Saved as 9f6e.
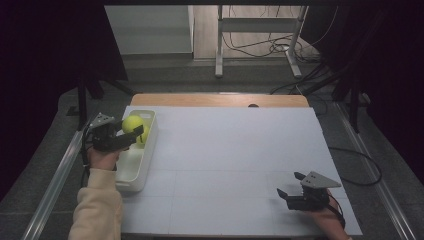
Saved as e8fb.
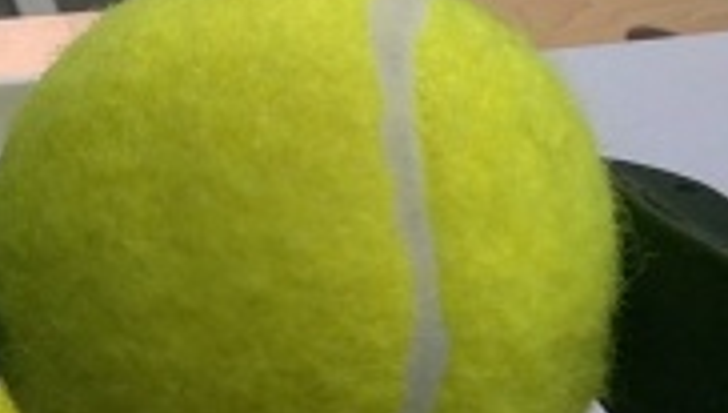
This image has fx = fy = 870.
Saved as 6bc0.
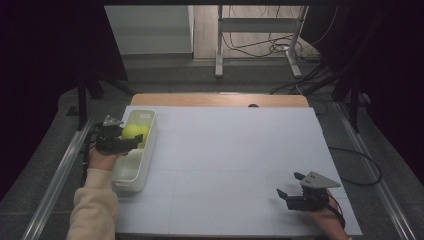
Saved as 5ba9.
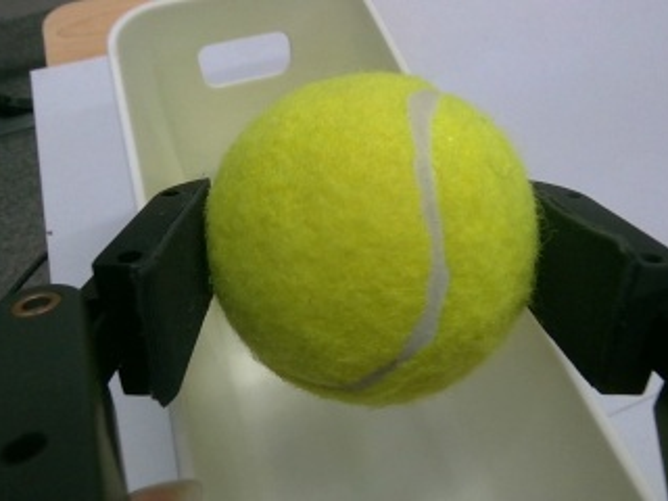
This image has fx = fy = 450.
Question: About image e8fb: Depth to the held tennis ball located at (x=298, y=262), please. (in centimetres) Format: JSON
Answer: {"result_cm": 6.5}

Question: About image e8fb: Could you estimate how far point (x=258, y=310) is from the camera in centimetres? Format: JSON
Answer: {"result_cm": 6.5}

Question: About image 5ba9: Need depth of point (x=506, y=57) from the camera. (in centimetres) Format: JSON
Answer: {"result_cm": 30.0}

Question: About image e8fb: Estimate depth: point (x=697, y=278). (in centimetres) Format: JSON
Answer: {"result_cm": 8.8}

